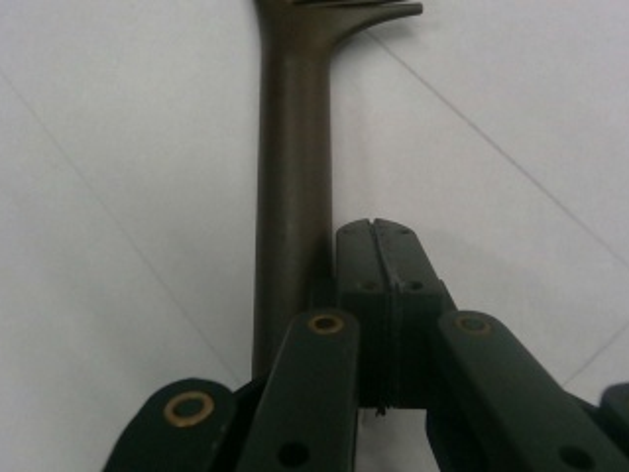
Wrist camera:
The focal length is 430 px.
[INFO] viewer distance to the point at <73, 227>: 5.1in
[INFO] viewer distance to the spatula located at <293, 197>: 3.7in
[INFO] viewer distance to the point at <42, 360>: 4.9in
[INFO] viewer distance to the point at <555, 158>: 4.3in
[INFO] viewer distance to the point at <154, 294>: 4.8in
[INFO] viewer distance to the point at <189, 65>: 5.2in
